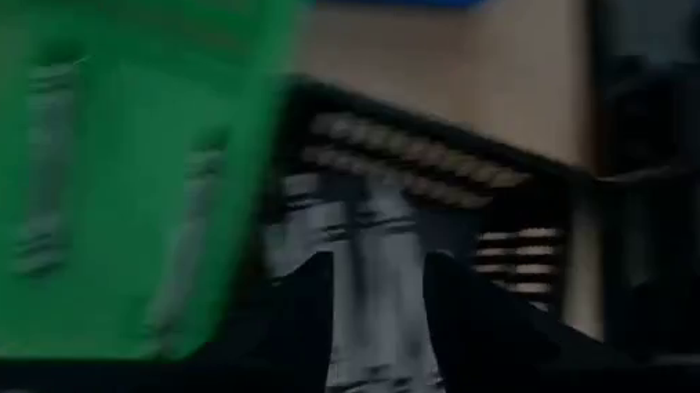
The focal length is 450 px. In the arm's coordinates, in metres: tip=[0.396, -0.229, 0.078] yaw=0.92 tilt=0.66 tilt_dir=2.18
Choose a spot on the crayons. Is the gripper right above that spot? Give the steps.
Crayons: at (373, 290)
Going straight down, the gripper lands at: (325, 294)
Offset right in the image ≈ 0.017 m
Offset up in the image ≈ 0.001 m
Image right, in the arm's axes = (cos(yaw), sin(yaw)) = (cos(0.92), sin(0.92)) = (0.606, 0.796)
Image up, in the arm's axes = (-sin(yaw), cos(yaw)) = (-0.796, 0.606)
Move = offset right × image right + offset up × image up = 0.017 × (0.606, 0.796) + 0.001 × (-0.796, 0.606) = (0.010, 0.014) m
New position = tip + move = (0.396, -0.229) + (0.010, 0.014) = (0.406, -0.215) m
Length of the move = √(0.010² + 0.014²) = 0.017 m
Lined up (within 0.02 m)? 0.017 < 0.02, so yes
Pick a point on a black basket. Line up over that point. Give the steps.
Black basket: at (504, 221)
Going straight down, the gripper lands at: (325, 294)
Offset right in the image ≈ 0.069 m
Offset up in the image ≈ 0.029 m
Image right, in the arm's axes = (cos(yaw), sin(yaw)) = (cos(0.92), sin(0.92)) = (0.606, 0.796)
Image up, in the arm's axes = (-sin(yaw), cos(yaw)) = (-0.796, 0.606)
Move = offset right × image right + offset up × image up = 0.069 × (0.606, 0.796) + 0.029 × (-0.796, 0.606) = (0.019, 0.072) m
New position = tip + move = (0.396, -0.229) + (0.019, 0.072) = (0.415, -0.157) m
Length of the move = √(0.019² + 0.072²) = 0.074 m
Lined up before moving (within 0.02 m)? 0.074 ≥ 0.02, so no
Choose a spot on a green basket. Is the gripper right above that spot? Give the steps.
Green basket: at (76, 138)
Going straight down, the gripper lands at: (325, 294)
Offset right in the image ≈ -0.099 m
Offset up in the image ≈ 0.057 m
Image right, in the arm's axes = (cos(yaw), sin(yaw)) = (cos(0.92), sin(0.92)) = (0.606, 0.796)
Image up, in the arm's axes = (-sin(yaw), cos(yaw)) = (-0.796, 0.606)
Move = offset right × image right + offset up × image up = -0.099 × (0.606, 0.796) + 0.057 × (-0.796, 0.606) = (-0.105, -0.044) m
New position = tip + move = (0.396, -0.229) + (-0.105, -0.044) = (0.291, -0.273) m
Length of the move = √((-0.105)² + (-0.044)²) = 0.114 m
Lined up (within 0.02 m)? 0.114 ≥ 0.02, so no
